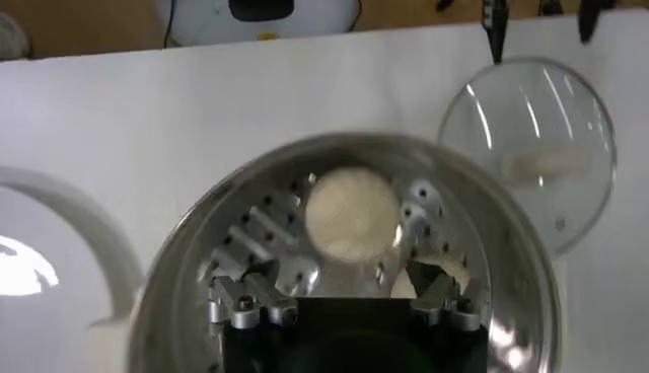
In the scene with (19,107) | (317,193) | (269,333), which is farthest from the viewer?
(19,107)

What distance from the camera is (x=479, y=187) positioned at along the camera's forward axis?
0.24m

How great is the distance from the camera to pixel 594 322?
0.51m

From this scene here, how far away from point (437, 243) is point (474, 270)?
1.77 inches

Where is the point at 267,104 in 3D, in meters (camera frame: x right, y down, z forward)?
(-0.076, -0.104, 0.414)

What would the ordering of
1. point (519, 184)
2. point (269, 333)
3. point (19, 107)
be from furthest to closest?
point (519, 184) > point (19, 107) > point (269, 333)

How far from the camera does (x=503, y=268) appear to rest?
28.6cm

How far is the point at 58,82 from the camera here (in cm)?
37.6

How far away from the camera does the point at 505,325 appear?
289 millimetres

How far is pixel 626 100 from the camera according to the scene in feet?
1.61

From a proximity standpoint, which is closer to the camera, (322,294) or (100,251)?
(322,294)

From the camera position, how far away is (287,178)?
0.28m

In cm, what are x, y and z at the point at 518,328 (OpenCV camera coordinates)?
(16.0, 11.8, 27.6)

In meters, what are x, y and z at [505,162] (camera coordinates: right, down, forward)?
(0.234, -0.033, 0.437)

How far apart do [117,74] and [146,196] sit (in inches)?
5.75

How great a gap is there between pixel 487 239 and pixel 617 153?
1.210ft

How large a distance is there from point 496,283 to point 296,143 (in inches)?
8.80

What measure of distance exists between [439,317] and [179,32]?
3.356 ft

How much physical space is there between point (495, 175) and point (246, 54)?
1.219 ft

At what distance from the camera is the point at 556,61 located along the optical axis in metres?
0.47

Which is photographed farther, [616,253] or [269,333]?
[616,253]

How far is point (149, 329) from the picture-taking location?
0.23 meters
